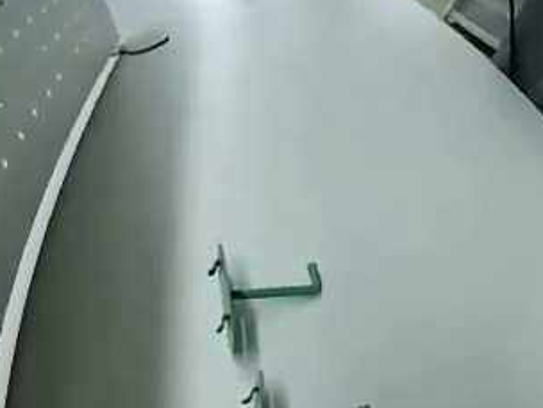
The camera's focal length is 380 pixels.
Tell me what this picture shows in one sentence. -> It shows a pale tabletop with metal pegboard-style hooks lying on it beside a grey perforated panel.
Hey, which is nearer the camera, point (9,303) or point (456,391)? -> Point (456,391), I think.
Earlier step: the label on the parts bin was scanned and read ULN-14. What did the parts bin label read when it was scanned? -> ULN-14
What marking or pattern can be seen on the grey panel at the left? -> It has rows of small, light-coloured holes or spots.
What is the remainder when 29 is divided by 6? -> The remainder is 5.
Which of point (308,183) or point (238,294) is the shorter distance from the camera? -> Looks like point (238,294).
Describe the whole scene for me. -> A wide, pale surface fills most of the view, with a metal hook on a backplate lying on it and part of a similar piece at the bottom edge. A grey panel with light spots stands along the left side, and a thin dark curved object is near its far end. Some dark and grey items are partly visible in the upper right corner.
